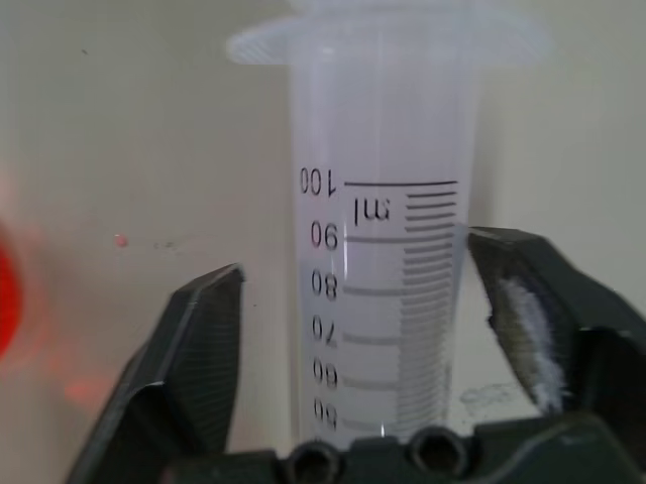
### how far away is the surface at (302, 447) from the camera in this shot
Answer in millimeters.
61 millimeters

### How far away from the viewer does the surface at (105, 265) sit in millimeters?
114 millimeters

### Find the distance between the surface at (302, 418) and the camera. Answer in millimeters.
98 millimeters

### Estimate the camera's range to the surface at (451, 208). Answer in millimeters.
82 millimeters

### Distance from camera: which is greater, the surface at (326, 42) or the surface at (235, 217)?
The surface at (235, 217)

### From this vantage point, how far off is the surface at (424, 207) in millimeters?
80 millimeters

